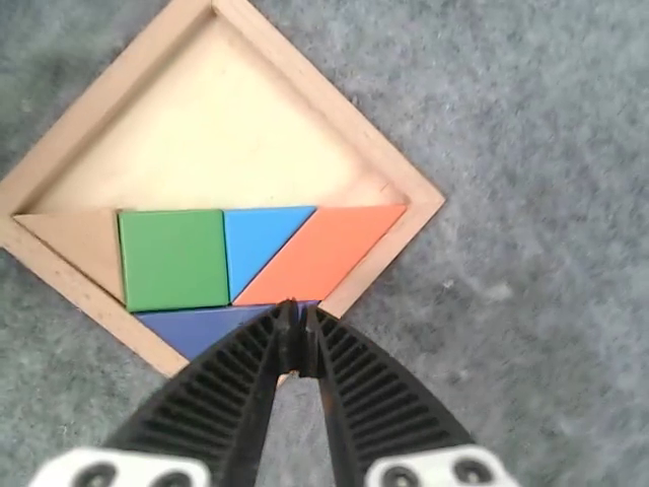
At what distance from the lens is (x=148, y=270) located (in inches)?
6.64

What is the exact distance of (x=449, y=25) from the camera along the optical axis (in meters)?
0.18

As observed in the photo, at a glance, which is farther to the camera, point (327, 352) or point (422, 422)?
point (327, 352)

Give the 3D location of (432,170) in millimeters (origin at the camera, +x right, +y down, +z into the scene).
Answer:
(41, -30, 188)

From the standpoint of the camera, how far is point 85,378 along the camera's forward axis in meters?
0.17

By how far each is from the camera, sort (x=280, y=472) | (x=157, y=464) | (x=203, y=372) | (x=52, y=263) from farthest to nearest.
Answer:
(x=280, y=472), (x=52, y=263), (x=203, y=372), (x=157, y=464)

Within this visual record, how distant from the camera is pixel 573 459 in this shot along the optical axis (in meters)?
0.21

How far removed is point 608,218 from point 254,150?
15.5cm

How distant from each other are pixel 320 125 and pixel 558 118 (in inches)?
4.00

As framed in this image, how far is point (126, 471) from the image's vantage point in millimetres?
71

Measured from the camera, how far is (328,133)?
0.18m

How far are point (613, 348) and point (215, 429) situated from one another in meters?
0.19

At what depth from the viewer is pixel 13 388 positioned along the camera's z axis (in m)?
0.17

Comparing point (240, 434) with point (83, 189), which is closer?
point (240, 434)

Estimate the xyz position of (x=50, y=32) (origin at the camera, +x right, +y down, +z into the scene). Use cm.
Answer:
(-10.2, -7.6, 16.4)

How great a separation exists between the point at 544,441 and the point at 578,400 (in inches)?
0.95

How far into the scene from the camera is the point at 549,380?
7.95 inches

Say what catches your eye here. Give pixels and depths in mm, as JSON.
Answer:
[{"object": "square wooden tray", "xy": [334, 100], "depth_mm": 177}, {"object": "dark blue triangle", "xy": [208, 330], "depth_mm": 174}, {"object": "light blue triangle", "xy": [259, 237], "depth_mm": 174}, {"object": "orange parallelogram", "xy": [326, 253], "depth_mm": 175}, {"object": "green square", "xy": [171, 259], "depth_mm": 170}, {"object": "wood-coloured triangle", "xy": [75, 237], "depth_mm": 168}]
